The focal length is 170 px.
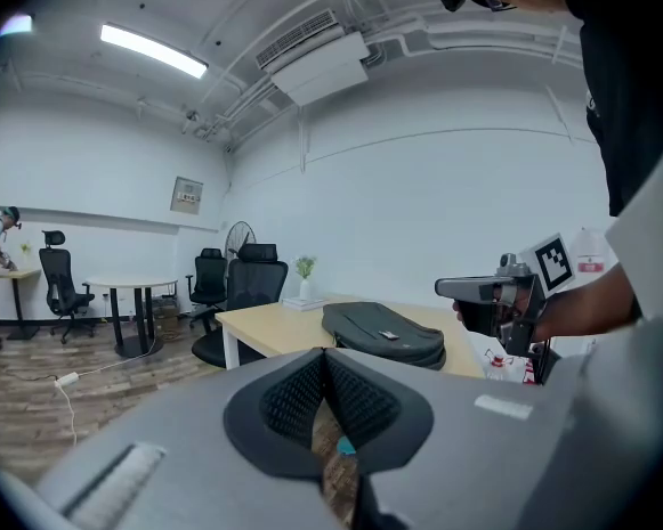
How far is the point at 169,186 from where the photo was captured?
174.8cm

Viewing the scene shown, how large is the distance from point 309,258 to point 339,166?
3.447 feet

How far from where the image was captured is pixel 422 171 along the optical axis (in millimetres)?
1166

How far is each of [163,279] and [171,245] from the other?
1.155m

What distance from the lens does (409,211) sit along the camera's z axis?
122.4 cm

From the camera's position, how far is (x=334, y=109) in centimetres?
156.8

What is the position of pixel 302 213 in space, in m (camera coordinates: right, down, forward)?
(-0.290, -0.531, 1.716)

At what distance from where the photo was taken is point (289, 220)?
180.5 cm

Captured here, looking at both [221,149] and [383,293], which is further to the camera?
[221,149]

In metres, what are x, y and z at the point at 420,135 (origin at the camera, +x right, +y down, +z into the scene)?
(0.752, -1.081, 1.159)

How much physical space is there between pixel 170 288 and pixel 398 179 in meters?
3.029

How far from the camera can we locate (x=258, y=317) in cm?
71.2

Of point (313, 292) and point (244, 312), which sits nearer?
point (244, 312)

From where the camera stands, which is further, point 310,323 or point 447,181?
point 447,181

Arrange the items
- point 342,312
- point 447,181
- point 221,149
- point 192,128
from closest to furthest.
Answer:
point 342,312, point 447,181, point 192,128, point 221,149

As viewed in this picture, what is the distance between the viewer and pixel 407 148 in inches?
47.85

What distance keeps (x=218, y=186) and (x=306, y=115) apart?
5.901 feet

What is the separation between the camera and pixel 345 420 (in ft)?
0.252

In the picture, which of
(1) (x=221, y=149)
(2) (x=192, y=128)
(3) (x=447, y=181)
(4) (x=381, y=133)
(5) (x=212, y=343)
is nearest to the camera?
(5) (x=212, y=343)

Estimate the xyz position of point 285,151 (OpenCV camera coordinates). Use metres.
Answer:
(-0.556, -1.440, 1.891)

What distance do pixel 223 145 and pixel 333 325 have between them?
11.300 feet

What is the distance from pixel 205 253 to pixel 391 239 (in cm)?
258.0

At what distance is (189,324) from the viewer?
1.905 metres
